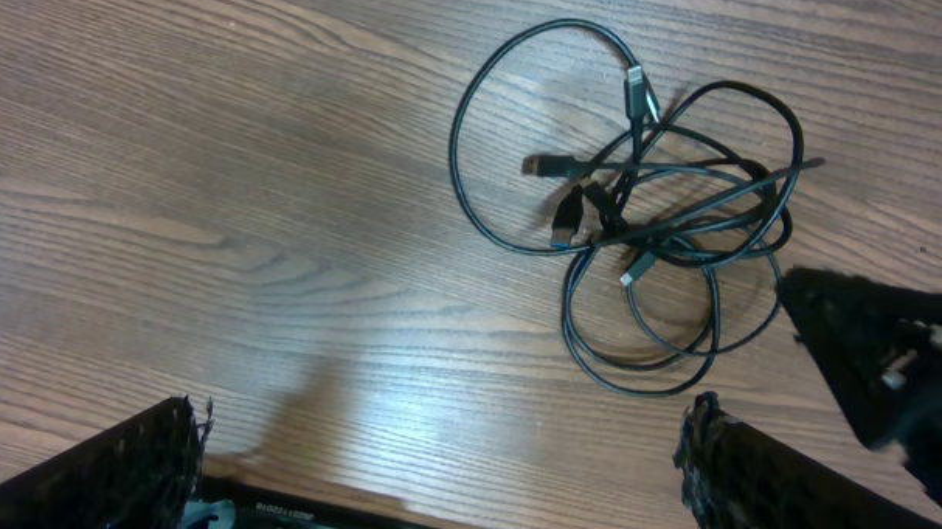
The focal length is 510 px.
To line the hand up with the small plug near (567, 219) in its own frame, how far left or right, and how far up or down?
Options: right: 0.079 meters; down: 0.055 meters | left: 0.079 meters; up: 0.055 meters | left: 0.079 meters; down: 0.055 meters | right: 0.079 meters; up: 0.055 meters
right: 0.079 meters; down: 0.055 meters
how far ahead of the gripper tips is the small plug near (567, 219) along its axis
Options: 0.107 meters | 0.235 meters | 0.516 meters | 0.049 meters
0.235 meters
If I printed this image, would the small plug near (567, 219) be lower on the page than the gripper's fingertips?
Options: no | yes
no
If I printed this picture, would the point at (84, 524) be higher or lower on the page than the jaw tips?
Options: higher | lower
lower
